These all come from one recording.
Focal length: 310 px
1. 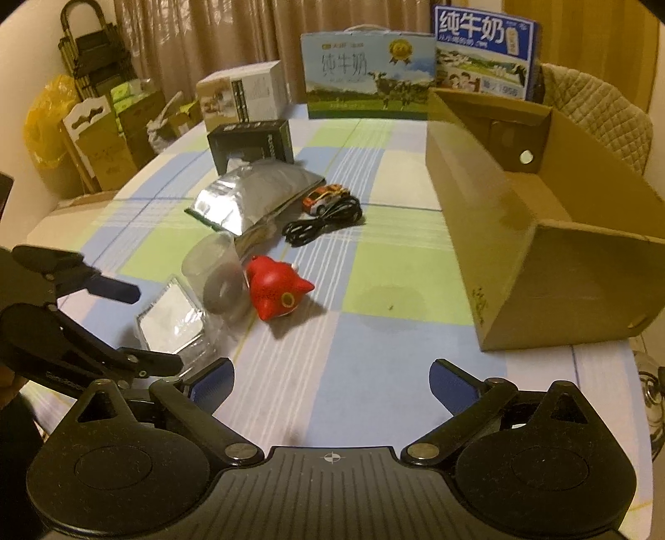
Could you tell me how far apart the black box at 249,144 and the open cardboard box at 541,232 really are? roughly 0.413 metres
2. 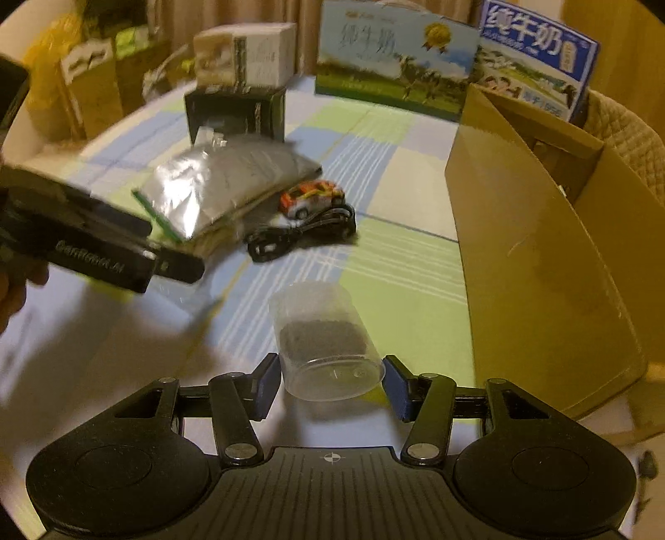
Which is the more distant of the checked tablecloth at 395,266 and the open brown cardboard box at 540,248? the checked tablecloth
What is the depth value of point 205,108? The camera is 0.316 metres from point 205,108.
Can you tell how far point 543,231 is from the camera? 0.132 metres or so.
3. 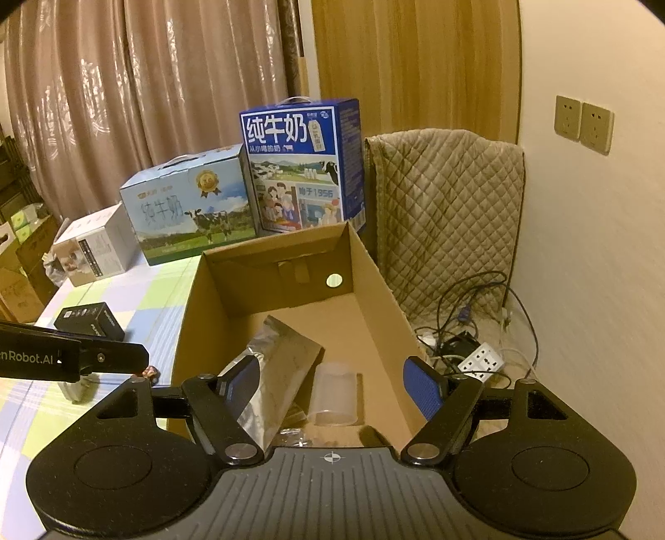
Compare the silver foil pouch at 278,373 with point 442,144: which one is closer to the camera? The nearer one is the silver foil pouch at 278,373.
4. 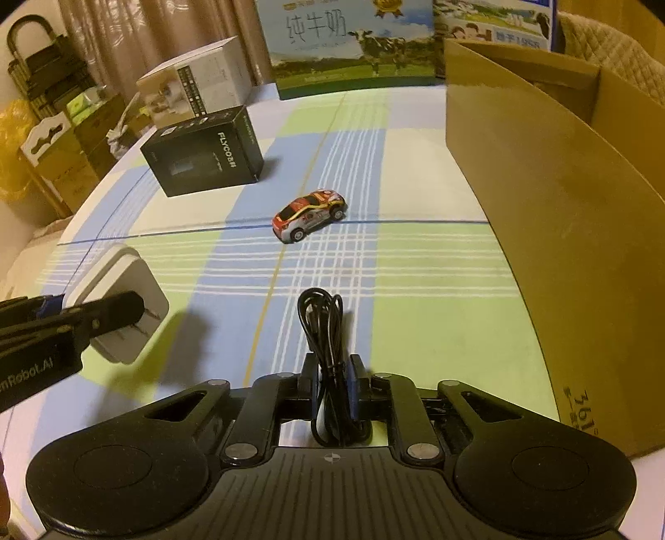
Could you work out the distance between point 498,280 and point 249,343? Straight line: 0.181 metres.
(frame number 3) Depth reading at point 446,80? The camera is 0.545 metres from point 446,80.
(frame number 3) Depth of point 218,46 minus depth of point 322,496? 0.992 metres.
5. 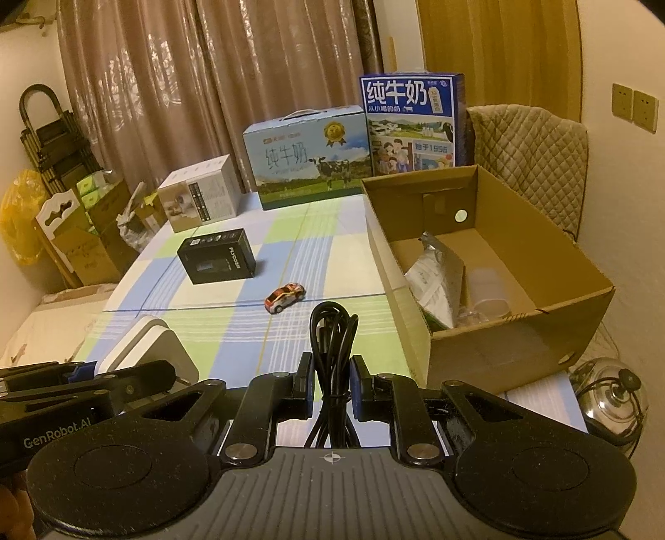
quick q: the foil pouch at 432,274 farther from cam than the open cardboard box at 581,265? yes
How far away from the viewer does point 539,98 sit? 0.582 metres from the camera.
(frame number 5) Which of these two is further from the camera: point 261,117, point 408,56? It would be point 261,117.
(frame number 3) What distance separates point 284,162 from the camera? I'd say 0.565 metres.
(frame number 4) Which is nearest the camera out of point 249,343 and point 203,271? Going with point 249,343.
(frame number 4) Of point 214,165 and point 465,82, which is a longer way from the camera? Point 214,165 is deeper.
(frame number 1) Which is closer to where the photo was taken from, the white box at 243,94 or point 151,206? That would be point 151,206.
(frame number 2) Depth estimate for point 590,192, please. Its depth is about 0.296 metres.
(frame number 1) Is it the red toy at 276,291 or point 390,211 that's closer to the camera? The red toy at 276,291, it seems.
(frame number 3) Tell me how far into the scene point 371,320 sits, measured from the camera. Estimated at 0.411 metres.
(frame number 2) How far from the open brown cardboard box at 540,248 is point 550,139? About 0.266 metres.
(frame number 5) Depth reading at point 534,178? Point 534,178 sits about 0.683 metres away.
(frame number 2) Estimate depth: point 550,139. Somewhere near 0.276 metres.
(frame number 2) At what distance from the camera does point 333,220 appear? Roughly 0.254 metres from the viewpoint.
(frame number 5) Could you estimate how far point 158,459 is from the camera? Roughly 0.049 metres from the viewpoint.
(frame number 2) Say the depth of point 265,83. 0.495 metres from the camera.
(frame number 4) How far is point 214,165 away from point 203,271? 0.129 metres or so.
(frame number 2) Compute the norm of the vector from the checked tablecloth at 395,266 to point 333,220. ~0.063 metres
